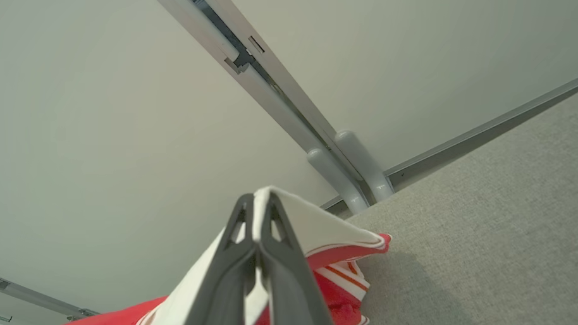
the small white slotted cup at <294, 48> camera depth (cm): small white slotted cup not visible
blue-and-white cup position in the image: not in this picture
grey rail in view: yes
